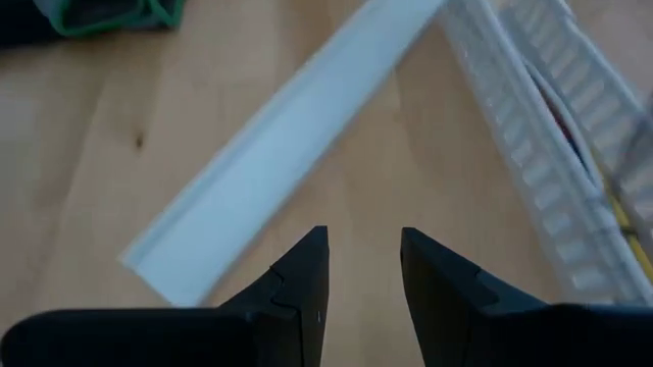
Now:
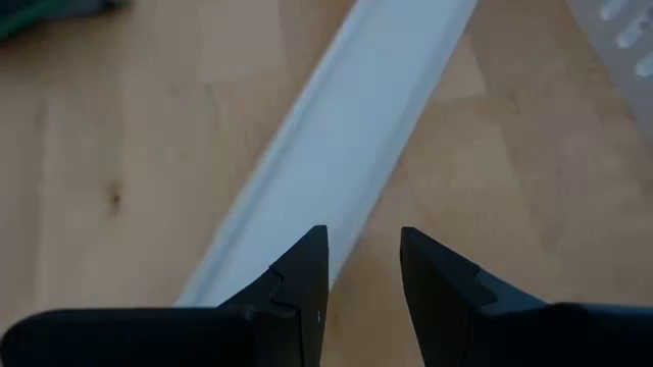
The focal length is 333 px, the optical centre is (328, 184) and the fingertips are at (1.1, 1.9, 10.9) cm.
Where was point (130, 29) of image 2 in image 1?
[175, 42]
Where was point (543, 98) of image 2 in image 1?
[432, 118]
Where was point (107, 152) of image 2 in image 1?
[140, 114]
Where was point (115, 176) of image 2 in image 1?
[142, 129]
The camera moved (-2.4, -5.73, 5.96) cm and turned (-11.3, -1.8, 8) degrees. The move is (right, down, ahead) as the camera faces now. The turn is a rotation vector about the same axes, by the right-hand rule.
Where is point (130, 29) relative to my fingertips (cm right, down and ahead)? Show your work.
Same point in image 1: (175, 42)
Lens distortion: small
Without the rotation = (175, 42) rotated by (11.3, 1.8, -8) degrees = (148, -15)
Shift in y = -15 - 29 = -44 px
Pixels from centre = -15 - 184 = -199 px
Depth = (focal length * move down - pixels from centre * move ahead) / shift = (333 * (-5.73) - (-199) * 5.96) / (-44) = (-1908.09 - (-1186.04)) / (-44) = -722.05 / (-44) = 16.4 cm
Right of the camera ≈ -9.9 cm
Down from the camera ≈ -7.8 cm
From the fingertips = (right, down, depth) - fingertips = (-9.9, -7.8, 16.4) - (1.1, 1.9, 10.9) = (-11.0, -9.7, 5.5) cm
Between the fingers? no
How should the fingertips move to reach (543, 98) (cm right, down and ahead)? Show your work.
Same point in image 1: (432, 118)
Lens distortion: small
Without the rotation = (432, 118) rotated by (11.3, 1.8, -8) degrees = (435, 29)
Shift in x = 435 - 543 = -108 px
Pixels from centre = 435 - 328 = 107 px
Depth = (focal length * move right - pixels from centre * move ahead) / shift = (333 * (-2.4) - 107 * 5.96) / (-108) = (-799.2 - 637.72) / (-108) = -1436.92 / (-108) = 13.3 cm
Right of the camera = (x - centre x) * depth / focal length = (543 - 328) * 13.3 / 333 = 8.6 cm
Down from the camera = (y - centre y) * depth / focal length = (98 - 184) * 13.3 / 333 = -3.4 cm
From the fingertips = (right, down, depth) - fingertips = (8.6, -3.4, 13.3) - (1.1, 1.9, 10.9) = (7.5, -5.3, 2.4) cm
Between the fingers? no
